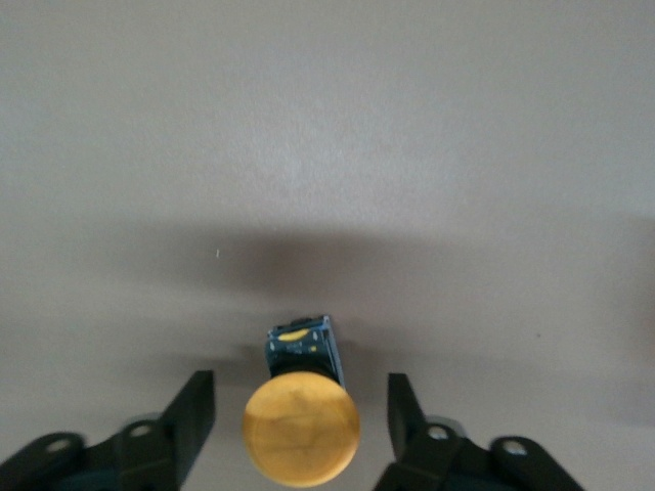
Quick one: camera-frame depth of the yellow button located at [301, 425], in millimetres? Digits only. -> 128
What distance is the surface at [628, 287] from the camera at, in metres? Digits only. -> 0.208
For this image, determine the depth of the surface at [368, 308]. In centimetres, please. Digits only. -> 20.4
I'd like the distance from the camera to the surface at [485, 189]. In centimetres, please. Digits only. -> 20.1
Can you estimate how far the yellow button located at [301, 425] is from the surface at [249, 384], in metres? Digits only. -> 0.085
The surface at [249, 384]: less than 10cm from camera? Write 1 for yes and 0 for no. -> 0
